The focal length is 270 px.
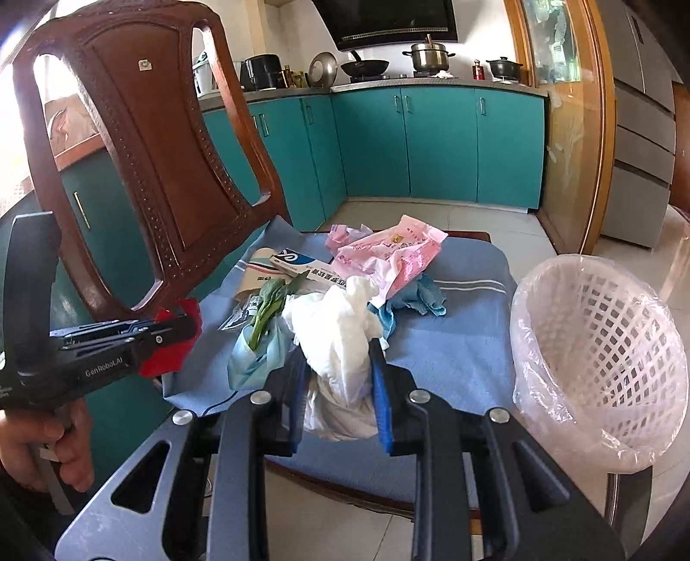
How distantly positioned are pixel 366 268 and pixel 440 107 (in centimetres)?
136.7

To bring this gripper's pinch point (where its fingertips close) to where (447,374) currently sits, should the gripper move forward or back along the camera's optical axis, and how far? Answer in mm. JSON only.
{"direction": "forward", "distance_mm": 100}

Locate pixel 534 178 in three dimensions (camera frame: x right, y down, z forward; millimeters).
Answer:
(1134, -601, 1169)

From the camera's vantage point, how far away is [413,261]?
0.893 feet

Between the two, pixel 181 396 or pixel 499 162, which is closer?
pixel 181 396

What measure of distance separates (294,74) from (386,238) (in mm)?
1870

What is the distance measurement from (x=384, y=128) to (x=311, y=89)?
18.84 inches

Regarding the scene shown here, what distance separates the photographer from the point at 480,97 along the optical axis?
102.7cm

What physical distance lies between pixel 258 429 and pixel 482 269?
0.355m

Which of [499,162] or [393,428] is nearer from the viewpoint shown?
[393,428]

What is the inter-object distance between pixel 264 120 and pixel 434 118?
0.922 m

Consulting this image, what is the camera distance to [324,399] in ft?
0.340

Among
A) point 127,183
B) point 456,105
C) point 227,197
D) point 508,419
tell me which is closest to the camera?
point 508,419

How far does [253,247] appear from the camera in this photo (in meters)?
0.486

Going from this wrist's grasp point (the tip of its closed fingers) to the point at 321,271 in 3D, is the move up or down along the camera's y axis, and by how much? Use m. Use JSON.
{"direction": "up", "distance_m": 0.049}

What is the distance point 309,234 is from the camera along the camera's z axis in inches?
20.31

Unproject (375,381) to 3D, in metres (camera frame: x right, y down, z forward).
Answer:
(0.012, 0.036, 0.090)

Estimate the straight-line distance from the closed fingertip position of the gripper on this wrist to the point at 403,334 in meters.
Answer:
0.167

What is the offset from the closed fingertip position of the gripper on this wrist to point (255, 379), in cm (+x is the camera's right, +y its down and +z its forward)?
(-8.0, 5.5, 9.4)

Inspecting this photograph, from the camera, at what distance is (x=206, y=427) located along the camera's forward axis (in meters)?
0.064

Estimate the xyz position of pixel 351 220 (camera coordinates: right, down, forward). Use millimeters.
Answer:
(58, -345, 1516)

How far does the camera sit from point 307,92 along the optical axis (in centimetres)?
108.5

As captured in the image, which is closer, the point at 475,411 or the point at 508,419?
the point at 508,419

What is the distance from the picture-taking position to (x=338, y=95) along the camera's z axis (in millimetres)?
1293

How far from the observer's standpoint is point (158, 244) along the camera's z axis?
0.282 meters

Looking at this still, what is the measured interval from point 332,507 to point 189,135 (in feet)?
2.391

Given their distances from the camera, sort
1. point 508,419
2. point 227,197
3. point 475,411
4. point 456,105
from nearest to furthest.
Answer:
1. point 508,419
2. point 475,411
3. point 227,197
4. point 456,105
